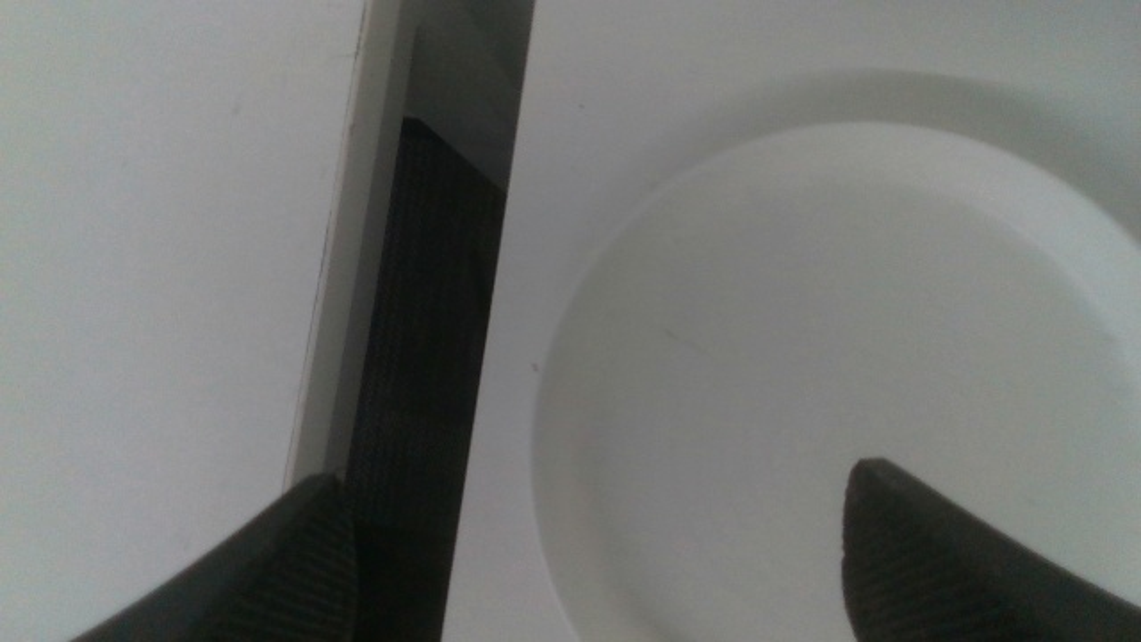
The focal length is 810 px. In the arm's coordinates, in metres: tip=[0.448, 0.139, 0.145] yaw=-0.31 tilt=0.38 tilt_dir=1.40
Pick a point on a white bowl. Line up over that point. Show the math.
White bowl: at (838, 357)
Spot straight below the gripper: (612, 424)
Offset right in the image ≈ 0.069 m
Offset up in the image ≈ 0.019 m
Image right, in the arm's axes = (cos(yaw), sin(yaw)) = (cos(-0.31), sin(-0.31)) = (0.952, -0.305)
Image up, in the arm's axes = (-sin(yaw), cos(yaw)) = (0.305, 0.952)
Move = offset right × image right + offset up × image up = 0.069 × (0.952, -0.305) + 0.019 × (0.305, 0.952) = (0.071, -0.003) m
Goal = tip + move = (0.448, 0.139) + (0.071, -0.003) = (0.519, 0.136) m
Length of the move = √(0.071² + (-0.003)²) = 0.071 m
Lined up to begin with (within 0.02 m)? 0.071 ≥ 0.02, so no
